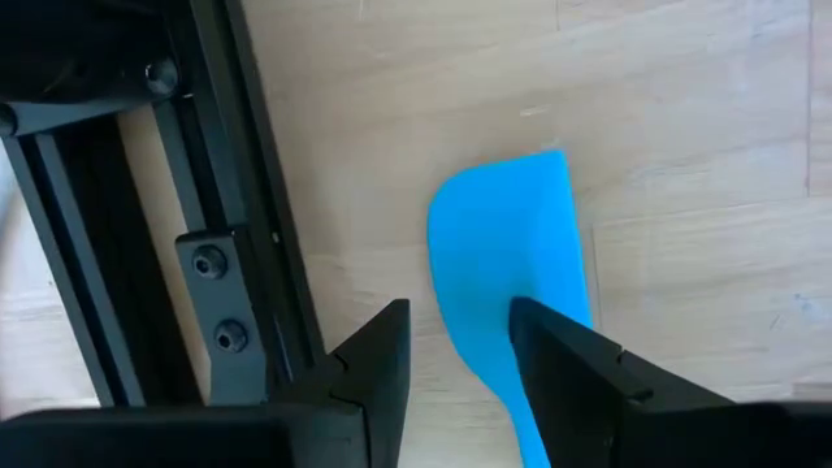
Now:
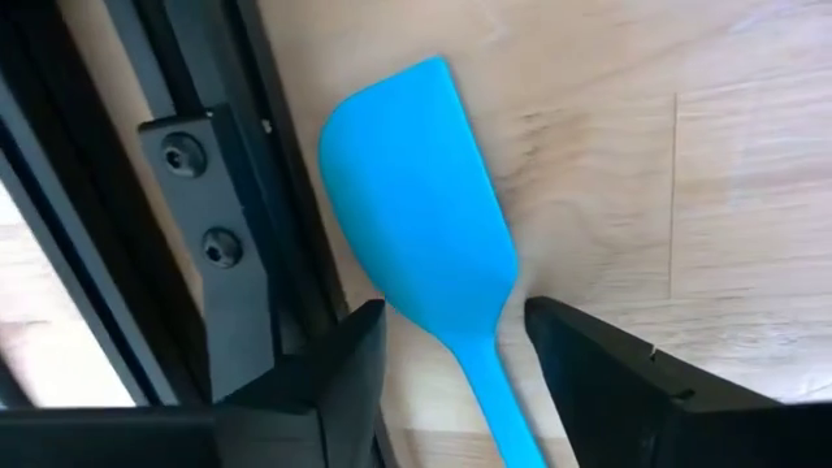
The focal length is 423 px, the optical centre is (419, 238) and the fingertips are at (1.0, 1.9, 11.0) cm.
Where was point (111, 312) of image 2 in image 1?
[122, 386]
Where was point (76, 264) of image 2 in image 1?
[100, 343]
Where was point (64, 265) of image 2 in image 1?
[88, 344]
